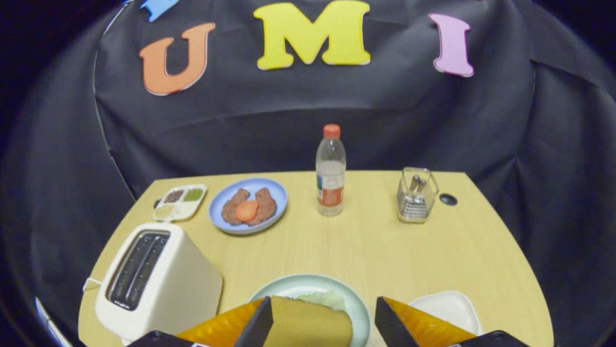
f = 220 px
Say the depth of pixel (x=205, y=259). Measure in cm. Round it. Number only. 30
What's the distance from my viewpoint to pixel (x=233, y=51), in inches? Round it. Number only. 23
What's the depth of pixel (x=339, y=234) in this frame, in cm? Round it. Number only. 46
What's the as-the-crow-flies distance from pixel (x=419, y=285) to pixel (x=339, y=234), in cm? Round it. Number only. 21
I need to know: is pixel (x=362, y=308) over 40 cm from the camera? no
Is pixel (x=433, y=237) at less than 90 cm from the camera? yes
